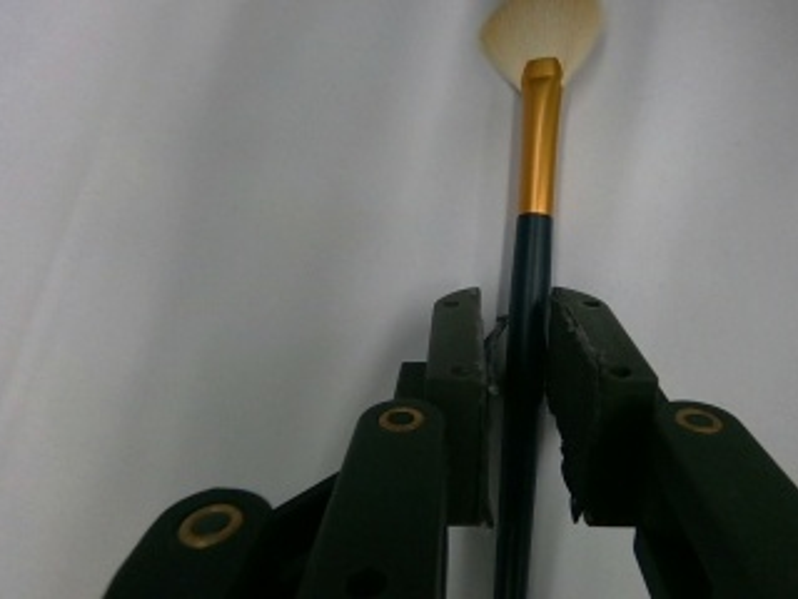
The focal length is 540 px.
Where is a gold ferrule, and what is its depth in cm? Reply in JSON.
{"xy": [539, 83], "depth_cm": 10.9}
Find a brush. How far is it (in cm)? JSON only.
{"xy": [539, 31], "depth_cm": 10.9}
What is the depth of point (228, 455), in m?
0.110
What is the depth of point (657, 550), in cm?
6.6
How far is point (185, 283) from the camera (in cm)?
11.5
